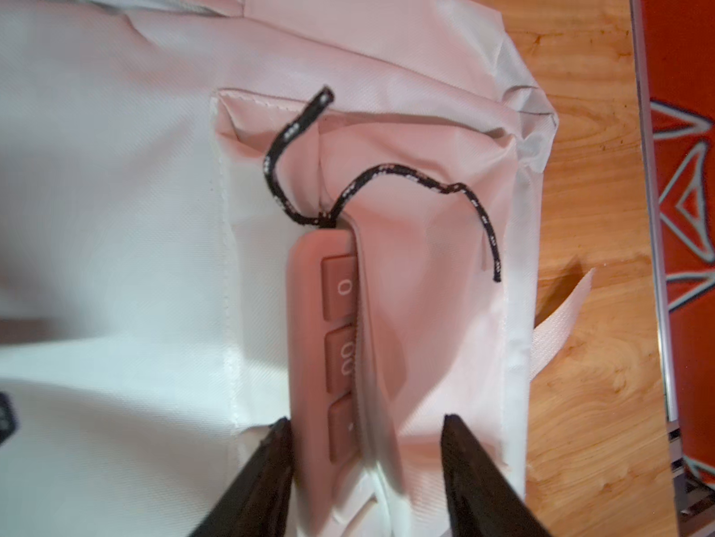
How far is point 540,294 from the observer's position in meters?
0.225

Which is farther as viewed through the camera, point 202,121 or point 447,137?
point 447,137

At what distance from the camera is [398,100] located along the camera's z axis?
17.0cm

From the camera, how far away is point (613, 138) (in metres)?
0.239

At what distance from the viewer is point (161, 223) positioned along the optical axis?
12.1 cm

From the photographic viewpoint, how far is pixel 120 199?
11.8cm

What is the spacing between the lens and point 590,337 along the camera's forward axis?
0.240 m

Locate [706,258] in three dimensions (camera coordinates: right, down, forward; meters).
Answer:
(0.348, -0.009, 0.285)

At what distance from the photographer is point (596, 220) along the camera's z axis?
23.7 centimetres

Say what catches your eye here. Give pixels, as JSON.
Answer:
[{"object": "pink calculator", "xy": [318, 325]}]

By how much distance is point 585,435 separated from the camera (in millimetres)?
242

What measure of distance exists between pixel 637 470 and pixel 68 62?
45.2 cm

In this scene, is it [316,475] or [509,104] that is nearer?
[316,475]

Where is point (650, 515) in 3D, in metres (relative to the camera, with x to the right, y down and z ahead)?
(0.264, 0.207, 0.265)

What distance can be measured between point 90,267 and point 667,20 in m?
0.493

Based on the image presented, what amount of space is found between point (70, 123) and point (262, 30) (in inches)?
3.25

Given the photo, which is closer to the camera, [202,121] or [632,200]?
[202,121]

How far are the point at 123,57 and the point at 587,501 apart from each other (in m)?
0.403
